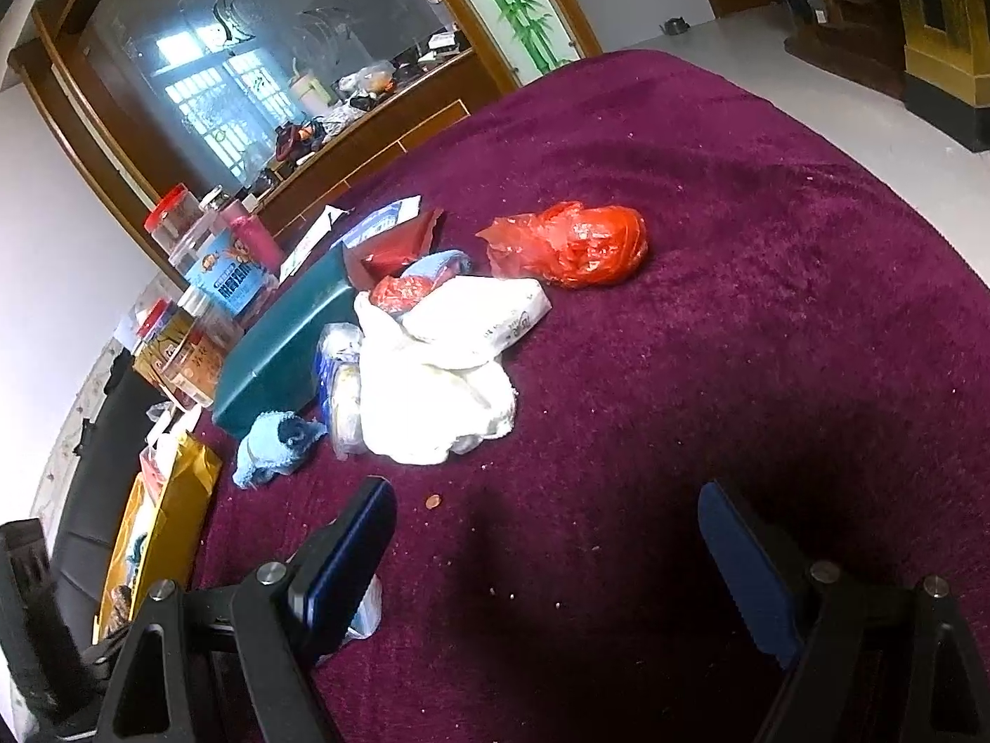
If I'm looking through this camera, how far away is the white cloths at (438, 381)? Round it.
Its depth is about 0.17 m.
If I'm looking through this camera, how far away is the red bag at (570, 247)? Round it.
Its depth is about 0.18 m.
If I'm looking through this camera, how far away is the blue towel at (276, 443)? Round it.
Its depth is about 0.21 m.
